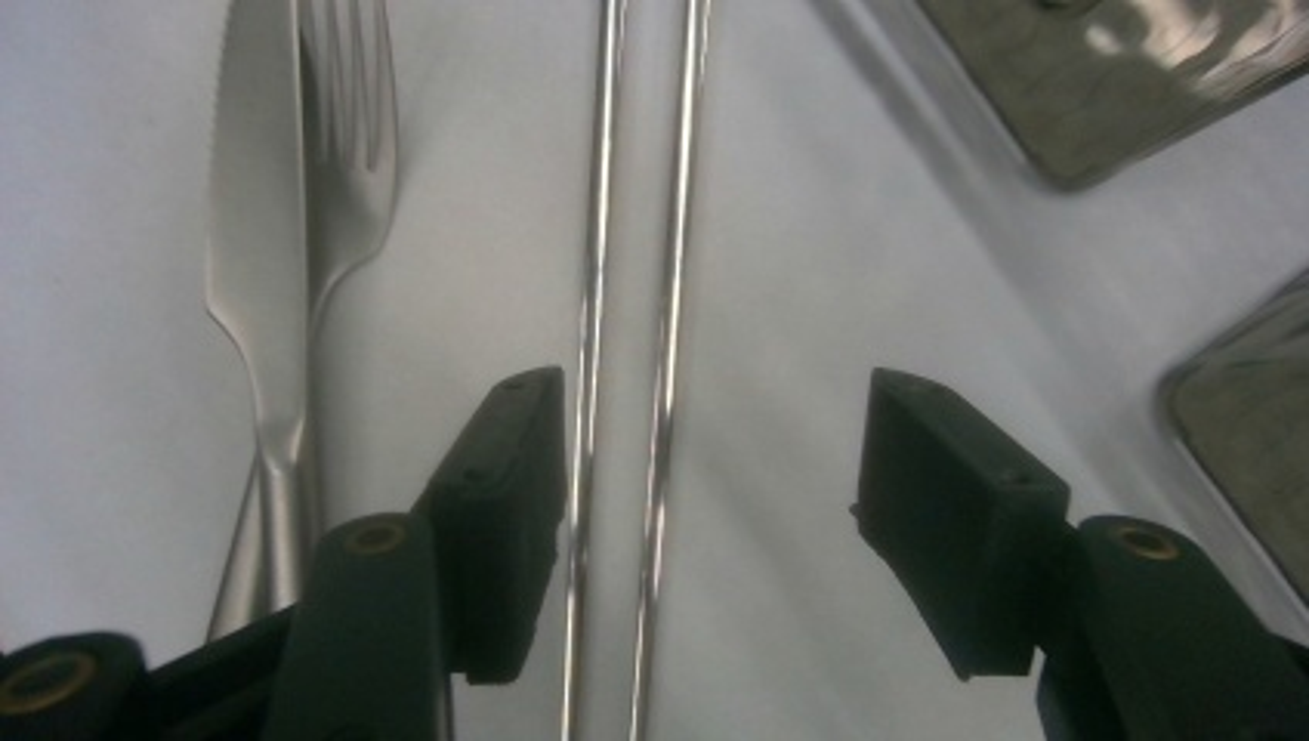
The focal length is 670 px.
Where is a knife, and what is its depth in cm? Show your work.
Location: (257, 288)
Endpoints: (208, 305), (304, 305)
Apparent size = 304 - 208 = 96 px
Actual size: about 2.0 cm
Depth = focal length * actual size / apparent size = 670 * 2.0 / 96 = 14.0 cm
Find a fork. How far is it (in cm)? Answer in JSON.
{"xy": [353, 137], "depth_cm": 16.2}
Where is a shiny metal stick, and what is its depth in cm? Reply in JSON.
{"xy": [690, 146], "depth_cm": 16.8}
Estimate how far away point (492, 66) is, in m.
0.167
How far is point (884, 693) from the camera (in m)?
0.159
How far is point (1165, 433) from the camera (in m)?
0.167
